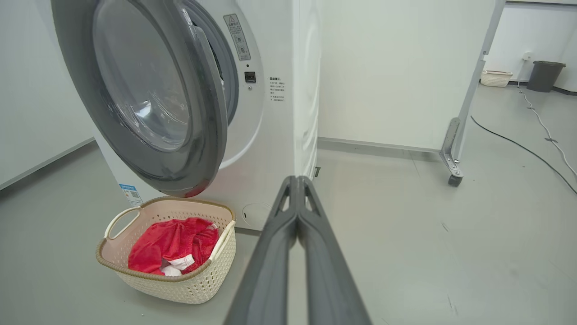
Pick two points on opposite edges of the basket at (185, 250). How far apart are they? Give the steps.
Actual size ≈ 29.0 cm
Endpoints: (104, 236), (233, 259)
Size in pixels = √((233 - 104)² + (259 - 236)²) = 131 px
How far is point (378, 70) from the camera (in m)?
0.849
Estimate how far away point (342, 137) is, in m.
1.053
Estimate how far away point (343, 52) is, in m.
0.846
